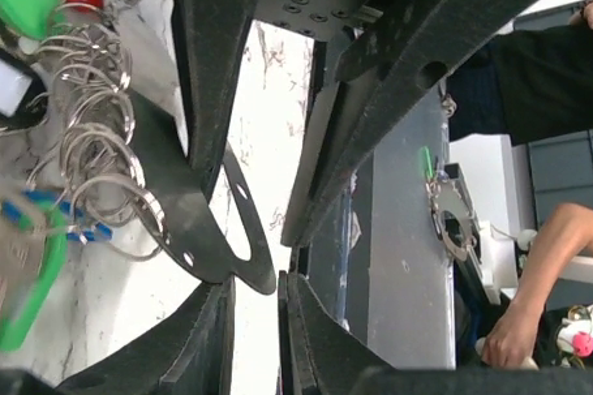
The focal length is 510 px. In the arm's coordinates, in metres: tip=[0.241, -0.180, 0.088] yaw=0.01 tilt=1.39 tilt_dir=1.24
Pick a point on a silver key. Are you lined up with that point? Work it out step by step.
Silver key: at (13, 248)
Spot straight below the gripper: (84, 303)
Offset right in the image ≈ -0.032 m
Offset up in the image ≈ 0.013 m
Image right, in the arm's axes = (cos(yaw), sin(yaw)) = (cos(0.01), sin(0.01)) = (1.000, 0.010)
Image up, in the arm's axes = (-sin(yaw), cos(yaw)) = (-0.010, 1.000)
Move = offset right × image right + offset up × image up = -0.032 × (1.000, 0.010) + 0.013 × (-0.010, 1.000) = (-0.032, 0.013) m
Goal = tip + move = (0.241, -0.180) + (-0.032, 0.013) = (0.209, -0.167) m
Distance to move = √((-0.032)² + 0.013²) = 0.035 m
Lined up (within 0.02 m)? 0.035 ≥ 0.02, so no
